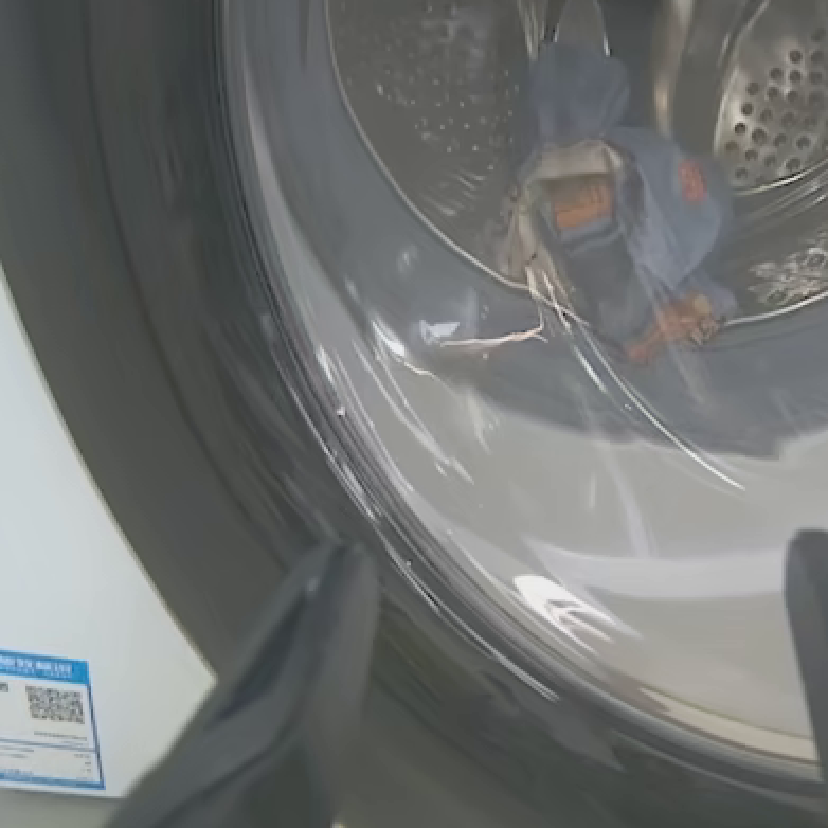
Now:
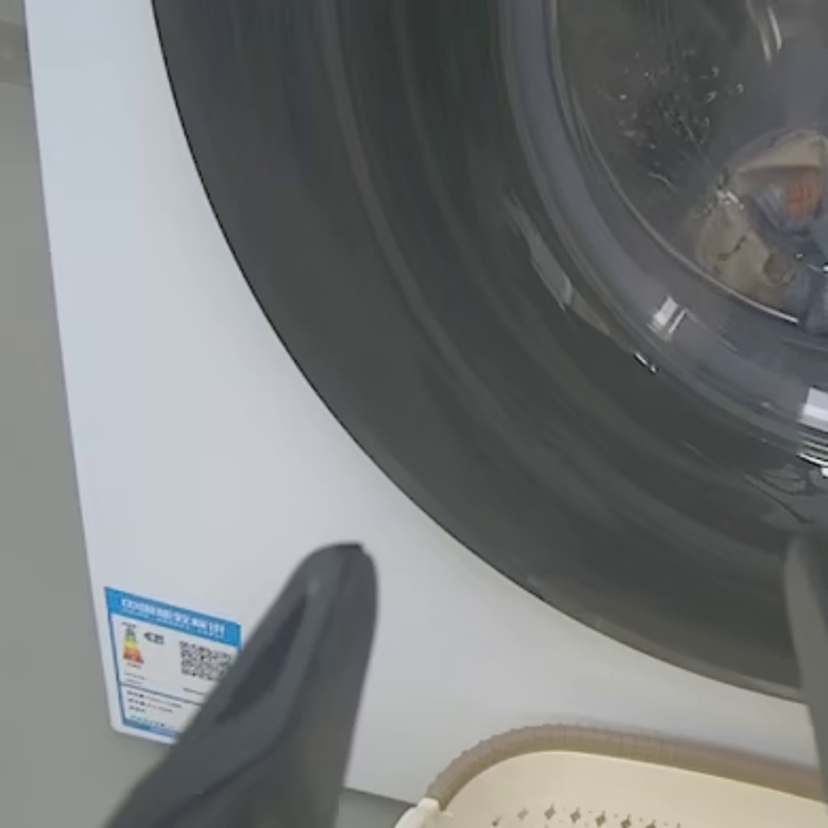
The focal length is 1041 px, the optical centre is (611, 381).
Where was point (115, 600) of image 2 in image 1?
out of view
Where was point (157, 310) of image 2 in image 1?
out of view
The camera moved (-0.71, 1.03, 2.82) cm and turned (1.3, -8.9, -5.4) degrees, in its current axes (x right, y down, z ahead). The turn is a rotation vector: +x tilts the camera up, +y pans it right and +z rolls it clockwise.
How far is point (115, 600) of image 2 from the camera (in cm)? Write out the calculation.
Same point in image 1: out of view, so can't triangulate
Estimated depth ≈ 48.3 cm
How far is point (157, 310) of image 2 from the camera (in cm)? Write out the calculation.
Same point in image 1: out of view, so can't triangulate
Estimated depth ≈ 38.7 cm
